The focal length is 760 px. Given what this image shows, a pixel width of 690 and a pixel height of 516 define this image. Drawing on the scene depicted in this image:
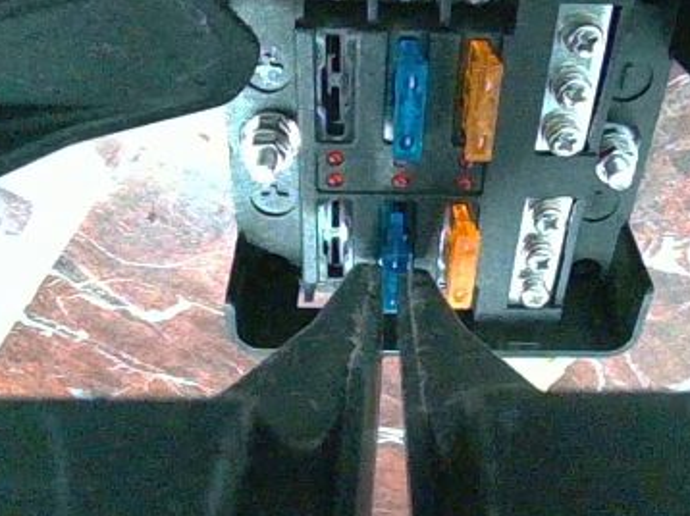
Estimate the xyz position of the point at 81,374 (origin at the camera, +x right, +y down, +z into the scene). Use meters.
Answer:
(-0.073, 0.032, 0.219)

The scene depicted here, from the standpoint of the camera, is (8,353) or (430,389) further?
(8,353)

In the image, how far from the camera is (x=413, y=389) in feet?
0.289

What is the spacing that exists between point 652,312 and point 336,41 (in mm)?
122

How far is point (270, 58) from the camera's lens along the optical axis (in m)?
0.134

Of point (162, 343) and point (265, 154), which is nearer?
point (265, 154)

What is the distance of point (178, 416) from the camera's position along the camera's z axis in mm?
35

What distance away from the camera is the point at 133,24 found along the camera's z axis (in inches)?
3.80

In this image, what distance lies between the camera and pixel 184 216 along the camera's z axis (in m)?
0.182

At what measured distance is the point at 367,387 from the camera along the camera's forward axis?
0.086 m

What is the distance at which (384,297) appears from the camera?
0.122m

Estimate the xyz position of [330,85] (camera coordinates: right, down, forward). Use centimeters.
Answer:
(-0.2, -3.1, 13.3)

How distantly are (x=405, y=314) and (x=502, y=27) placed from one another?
51 millimetres

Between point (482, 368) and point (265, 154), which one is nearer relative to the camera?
point (482, 368)

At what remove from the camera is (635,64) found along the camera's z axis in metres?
0.136

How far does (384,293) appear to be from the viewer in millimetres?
125

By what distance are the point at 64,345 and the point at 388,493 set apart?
0.132 meters

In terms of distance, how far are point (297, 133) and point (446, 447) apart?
0.341ft

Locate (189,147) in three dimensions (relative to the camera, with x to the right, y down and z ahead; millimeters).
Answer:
(-34, -25, 169)

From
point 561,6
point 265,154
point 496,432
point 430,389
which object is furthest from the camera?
point 265,154

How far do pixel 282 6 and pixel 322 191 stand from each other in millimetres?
36

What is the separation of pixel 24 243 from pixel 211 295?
0.168 feet

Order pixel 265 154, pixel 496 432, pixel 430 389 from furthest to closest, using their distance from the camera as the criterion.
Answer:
pixel 265 154
pixel 430 389
pixel 496 432
